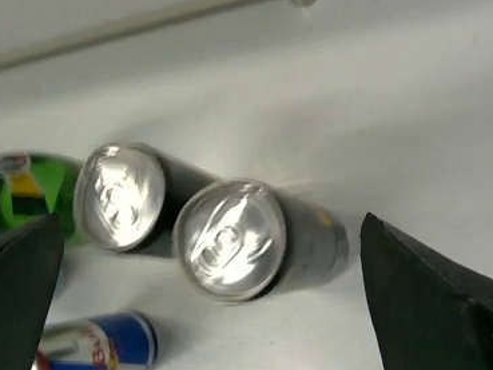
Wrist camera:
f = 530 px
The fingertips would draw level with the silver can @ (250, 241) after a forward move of 4.3 centimetres.
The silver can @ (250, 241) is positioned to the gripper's right.
